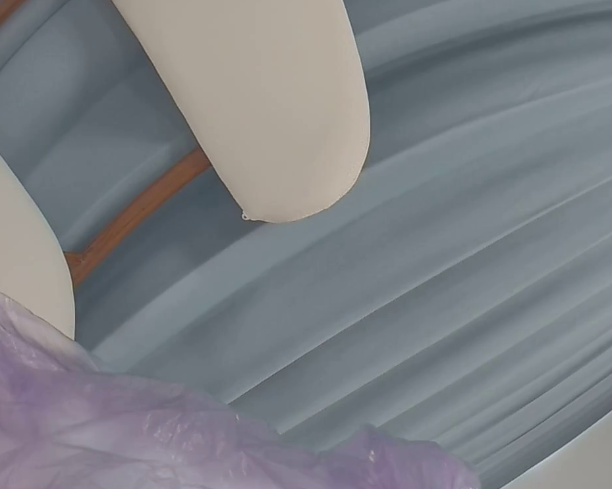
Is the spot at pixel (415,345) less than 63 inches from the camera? yep
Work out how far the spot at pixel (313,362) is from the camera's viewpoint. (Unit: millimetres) It's roughly 695 millimetres from the lens.
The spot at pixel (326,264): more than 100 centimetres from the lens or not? nope
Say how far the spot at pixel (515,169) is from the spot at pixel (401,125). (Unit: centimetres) Just about 23.9 centimetres.
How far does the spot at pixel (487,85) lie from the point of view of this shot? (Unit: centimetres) Somewhere near 43.4 centimetres.
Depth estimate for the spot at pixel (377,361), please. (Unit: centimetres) Depth: 66.4 centimetres.
